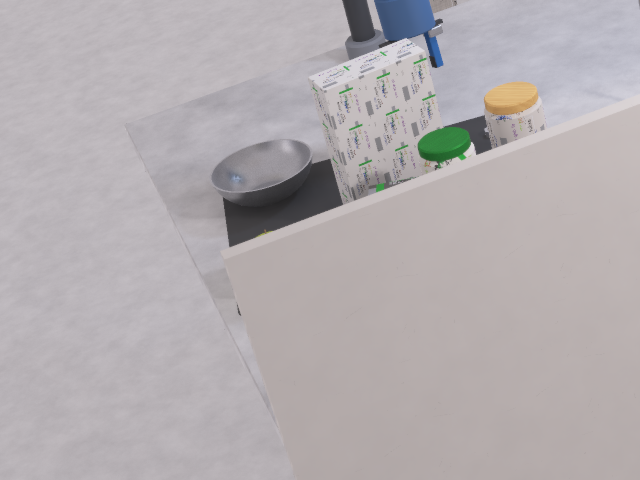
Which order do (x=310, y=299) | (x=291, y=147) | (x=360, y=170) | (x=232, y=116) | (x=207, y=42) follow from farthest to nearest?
(x=207, y=42) → (x=232, y=116) → (x=291, y=147) → (x=360, y=170) → (x=310, y=299)

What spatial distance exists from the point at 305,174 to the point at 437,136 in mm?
296

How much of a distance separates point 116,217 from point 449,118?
81.76 inches

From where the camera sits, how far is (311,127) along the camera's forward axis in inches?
99.49

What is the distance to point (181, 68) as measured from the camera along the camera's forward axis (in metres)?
5.190

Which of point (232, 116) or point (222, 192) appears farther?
point (232, 116)

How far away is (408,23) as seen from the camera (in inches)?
89.93

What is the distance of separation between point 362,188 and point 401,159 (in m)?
0.068

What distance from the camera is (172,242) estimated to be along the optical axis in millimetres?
4144

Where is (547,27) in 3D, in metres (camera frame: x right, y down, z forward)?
(0.380, -0.355, 2.632)

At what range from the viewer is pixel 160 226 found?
4242 millimetres

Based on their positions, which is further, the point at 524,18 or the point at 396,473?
the point at 524,18

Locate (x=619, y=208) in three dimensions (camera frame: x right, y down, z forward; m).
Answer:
(0.318, -0.033, 1.672)

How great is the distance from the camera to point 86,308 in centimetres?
395.4

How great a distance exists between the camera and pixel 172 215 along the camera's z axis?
238.2 cm

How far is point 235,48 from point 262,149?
2.866 metres

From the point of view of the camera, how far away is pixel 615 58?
246.4 cm
